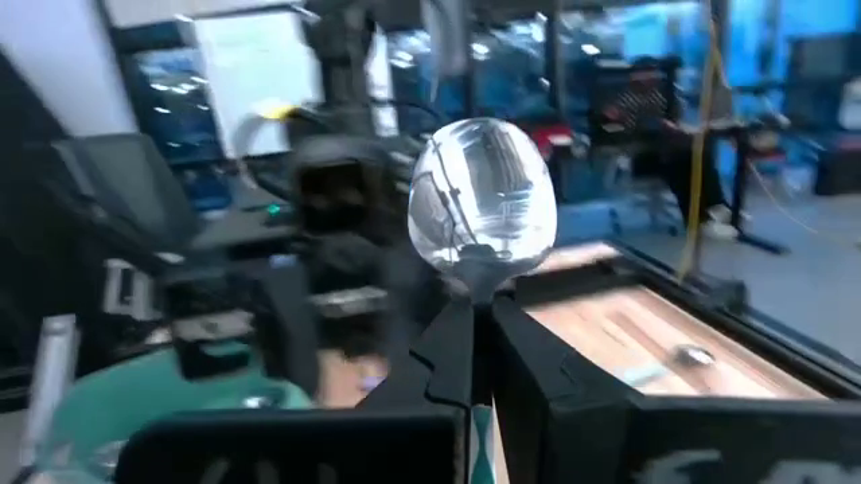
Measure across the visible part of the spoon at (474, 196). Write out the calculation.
Real size: about 4.3 cm
Opposite edges: (429, 138), (530, 268)
Apparent size = sqrt((530 - 429)^2 + (268 - 138)^2) = 165 px
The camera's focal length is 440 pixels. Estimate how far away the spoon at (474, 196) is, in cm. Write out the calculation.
Distance = focal length * real size / apparent size = 440 * 4.3 / 165 = 11.5 cm
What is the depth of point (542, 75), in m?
3.474
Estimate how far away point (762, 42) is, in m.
3.848
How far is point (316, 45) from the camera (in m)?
0.393
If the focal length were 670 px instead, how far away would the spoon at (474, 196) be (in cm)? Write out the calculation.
Distance = focal length * real size / apparent size = 670 * 4.3 / 165 = 17.5 cm
